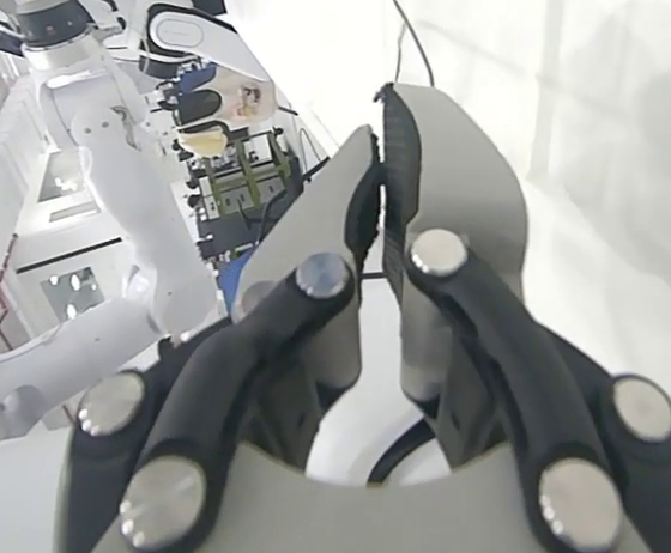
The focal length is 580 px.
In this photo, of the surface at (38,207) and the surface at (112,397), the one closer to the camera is the surface at (112,397).
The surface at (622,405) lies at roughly 7.2 cm from the camera.
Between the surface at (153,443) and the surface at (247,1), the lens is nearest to the surface at (153,443).
